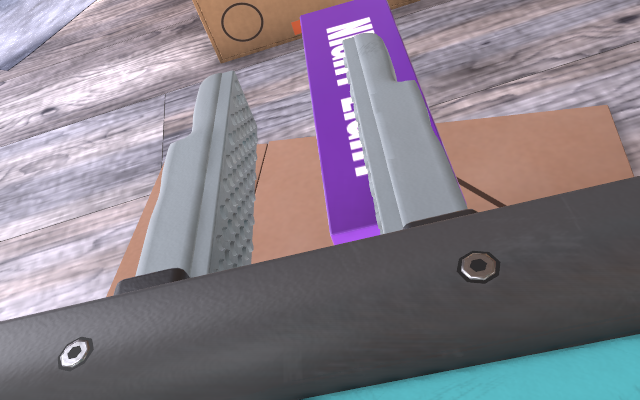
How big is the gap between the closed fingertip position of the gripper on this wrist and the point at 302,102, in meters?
0.449

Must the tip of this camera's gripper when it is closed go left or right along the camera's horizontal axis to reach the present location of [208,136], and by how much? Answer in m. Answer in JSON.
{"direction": "left", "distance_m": 0.019}

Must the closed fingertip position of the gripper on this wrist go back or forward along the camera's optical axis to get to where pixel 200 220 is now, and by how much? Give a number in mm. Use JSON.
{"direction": "back", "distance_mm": 49}

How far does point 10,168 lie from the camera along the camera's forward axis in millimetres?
649

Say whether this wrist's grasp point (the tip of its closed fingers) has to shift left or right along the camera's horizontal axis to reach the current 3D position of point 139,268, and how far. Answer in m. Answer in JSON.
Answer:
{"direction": "left", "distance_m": 0.026}

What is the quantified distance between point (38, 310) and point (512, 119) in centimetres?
46.6

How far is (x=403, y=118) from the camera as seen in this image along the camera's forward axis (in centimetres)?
10.6

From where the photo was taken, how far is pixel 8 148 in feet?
2.234

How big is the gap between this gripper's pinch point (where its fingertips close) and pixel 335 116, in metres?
0.065

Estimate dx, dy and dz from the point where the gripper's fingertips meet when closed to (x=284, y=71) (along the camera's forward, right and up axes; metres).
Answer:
(0.493, -0.037, 0.124)

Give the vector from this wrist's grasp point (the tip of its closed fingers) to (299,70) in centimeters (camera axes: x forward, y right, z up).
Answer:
(48.6, -1.8, 12.3)

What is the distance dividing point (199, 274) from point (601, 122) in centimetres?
45.8

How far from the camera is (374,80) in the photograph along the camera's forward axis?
120 millimetres

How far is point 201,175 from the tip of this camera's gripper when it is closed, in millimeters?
51

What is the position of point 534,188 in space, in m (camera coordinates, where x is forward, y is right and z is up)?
(0.427, 0.173, 0.009)

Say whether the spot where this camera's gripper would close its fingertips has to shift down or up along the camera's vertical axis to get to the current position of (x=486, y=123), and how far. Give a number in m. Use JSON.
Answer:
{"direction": "up", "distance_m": 0.038}

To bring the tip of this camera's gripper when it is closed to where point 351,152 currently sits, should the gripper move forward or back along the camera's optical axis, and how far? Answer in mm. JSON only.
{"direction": "forward", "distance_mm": 47}

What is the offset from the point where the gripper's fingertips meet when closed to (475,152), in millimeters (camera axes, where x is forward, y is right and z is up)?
(319, 144, 10)

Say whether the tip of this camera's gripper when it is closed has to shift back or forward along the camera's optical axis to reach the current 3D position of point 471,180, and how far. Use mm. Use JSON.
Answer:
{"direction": "forward", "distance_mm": 299}
